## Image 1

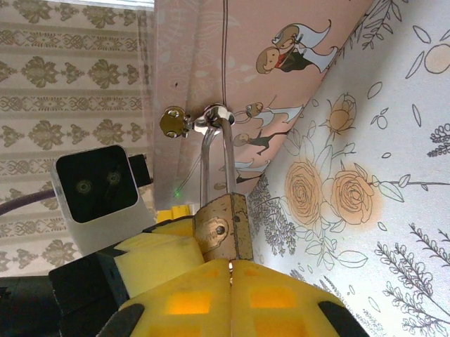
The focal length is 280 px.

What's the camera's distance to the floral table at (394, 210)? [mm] 108 millimeters.
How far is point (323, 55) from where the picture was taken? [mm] 128 millimeters.
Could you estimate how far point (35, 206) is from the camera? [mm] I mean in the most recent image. 632 millimeters.
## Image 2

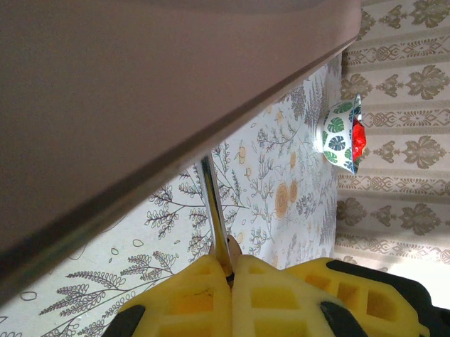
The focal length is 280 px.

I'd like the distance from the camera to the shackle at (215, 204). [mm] 82 millimeters.
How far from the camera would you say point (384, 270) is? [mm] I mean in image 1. 115 millimeters.
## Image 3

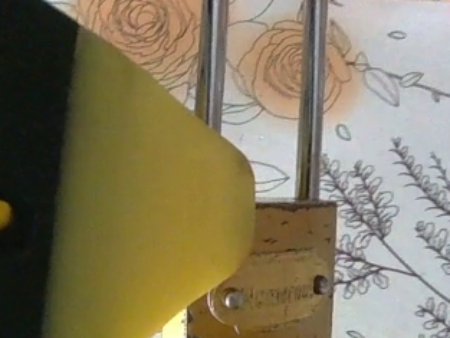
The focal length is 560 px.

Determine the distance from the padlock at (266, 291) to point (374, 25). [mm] 92 millimeters.
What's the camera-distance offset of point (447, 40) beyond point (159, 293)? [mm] 85 millimeters.
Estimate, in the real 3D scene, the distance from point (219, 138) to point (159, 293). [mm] 20 millimeters.
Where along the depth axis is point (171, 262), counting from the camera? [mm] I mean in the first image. 102 millimeters.
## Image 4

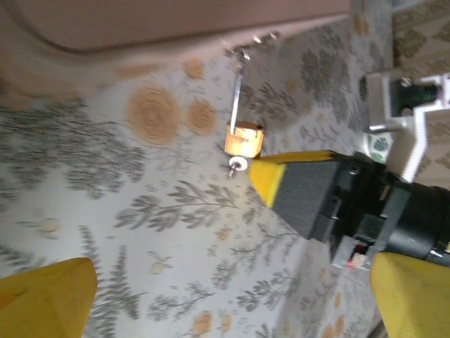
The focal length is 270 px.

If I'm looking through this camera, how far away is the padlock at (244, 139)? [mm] 207 millimeters.
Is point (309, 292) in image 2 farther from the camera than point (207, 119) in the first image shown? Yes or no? No.
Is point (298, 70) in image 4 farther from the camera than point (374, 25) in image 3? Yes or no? Yes.
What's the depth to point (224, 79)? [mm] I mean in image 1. 123 millimeters.
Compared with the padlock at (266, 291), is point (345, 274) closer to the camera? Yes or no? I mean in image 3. No.
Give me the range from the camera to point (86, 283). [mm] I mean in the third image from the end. 113 millimeters.
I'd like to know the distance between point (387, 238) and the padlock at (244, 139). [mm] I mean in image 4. 113 millimeters.
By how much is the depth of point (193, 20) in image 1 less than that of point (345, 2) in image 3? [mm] 53 millimeters.
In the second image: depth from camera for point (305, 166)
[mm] 382 millimeters.
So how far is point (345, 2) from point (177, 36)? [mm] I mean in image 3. 45 millimeters.
